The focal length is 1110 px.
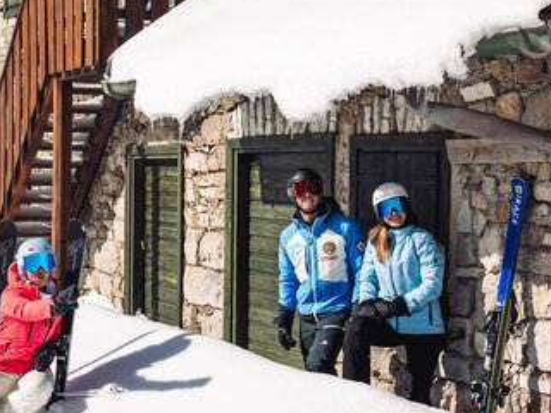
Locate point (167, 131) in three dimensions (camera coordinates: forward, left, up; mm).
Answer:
(9677, 941, 657)

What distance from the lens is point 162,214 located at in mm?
10045

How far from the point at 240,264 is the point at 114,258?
94.9 inches

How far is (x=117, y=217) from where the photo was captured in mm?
10634

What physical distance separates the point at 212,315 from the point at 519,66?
3907mm

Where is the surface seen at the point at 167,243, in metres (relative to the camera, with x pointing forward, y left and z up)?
(9.96, 0.97, -0.33)

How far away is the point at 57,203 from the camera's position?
921cm

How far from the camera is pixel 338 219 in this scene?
6.79 m

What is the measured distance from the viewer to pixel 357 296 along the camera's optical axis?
6557mm

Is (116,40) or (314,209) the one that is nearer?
(314,209)

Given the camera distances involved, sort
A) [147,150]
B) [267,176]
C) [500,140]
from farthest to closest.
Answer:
[147,150], [267,176], [500,140]

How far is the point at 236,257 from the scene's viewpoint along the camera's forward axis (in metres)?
8.69

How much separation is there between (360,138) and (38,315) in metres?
2.56

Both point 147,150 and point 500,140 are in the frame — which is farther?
point 147,150

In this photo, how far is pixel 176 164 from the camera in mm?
9768

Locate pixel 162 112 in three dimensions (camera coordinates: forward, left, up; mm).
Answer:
(7105, 725, 604)

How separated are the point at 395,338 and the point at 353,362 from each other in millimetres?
271

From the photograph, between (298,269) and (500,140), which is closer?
(500,140)

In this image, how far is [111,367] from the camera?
655cm

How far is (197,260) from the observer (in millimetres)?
9288

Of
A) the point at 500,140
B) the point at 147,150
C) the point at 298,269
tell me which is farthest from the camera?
the point at 147,150

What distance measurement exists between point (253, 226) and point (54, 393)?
9.68ft

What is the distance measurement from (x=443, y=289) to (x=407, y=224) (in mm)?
523
